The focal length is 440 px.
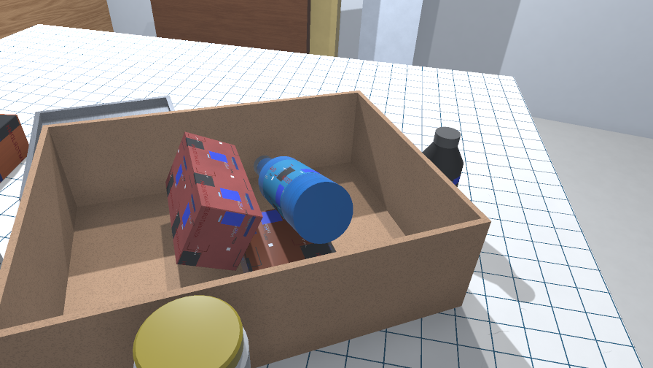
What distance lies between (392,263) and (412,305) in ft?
0.26

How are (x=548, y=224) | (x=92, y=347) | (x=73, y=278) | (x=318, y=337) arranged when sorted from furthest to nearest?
(x=548, y=224), (x=73, y=278), (x=318, y=337), (x=92, y=347)

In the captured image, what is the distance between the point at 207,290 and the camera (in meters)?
0.33

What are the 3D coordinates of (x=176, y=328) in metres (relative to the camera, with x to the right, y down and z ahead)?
(-0.100, 0.096, 0.293)

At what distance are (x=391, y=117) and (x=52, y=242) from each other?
1.914 ft

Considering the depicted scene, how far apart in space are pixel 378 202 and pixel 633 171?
7.274 ft

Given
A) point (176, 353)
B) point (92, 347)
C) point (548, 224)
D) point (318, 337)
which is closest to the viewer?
point (176, 353)

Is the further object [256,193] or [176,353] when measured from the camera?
[256,193]

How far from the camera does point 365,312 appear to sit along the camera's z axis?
1.369 feet

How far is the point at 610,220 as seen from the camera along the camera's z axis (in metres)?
1.91

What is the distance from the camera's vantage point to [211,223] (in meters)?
0.42

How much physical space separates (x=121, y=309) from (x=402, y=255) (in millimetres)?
226

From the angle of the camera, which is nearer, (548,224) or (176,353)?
(176,353)

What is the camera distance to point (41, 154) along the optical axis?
0.46 metres

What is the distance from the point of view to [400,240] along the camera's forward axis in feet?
1.24

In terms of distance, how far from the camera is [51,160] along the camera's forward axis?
49.2cm

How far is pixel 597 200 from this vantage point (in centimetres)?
202.2

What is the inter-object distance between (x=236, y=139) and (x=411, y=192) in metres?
0.25

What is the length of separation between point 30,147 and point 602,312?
78.5 cm

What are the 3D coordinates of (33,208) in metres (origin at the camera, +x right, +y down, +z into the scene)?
(-0.271, 0.023, 0.408)

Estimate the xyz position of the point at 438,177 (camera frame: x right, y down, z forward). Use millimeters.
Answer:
(118, -7, 464)

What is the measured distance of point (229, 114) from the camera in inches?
22.57

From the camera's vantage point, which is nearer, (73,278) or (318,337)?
(318,337)
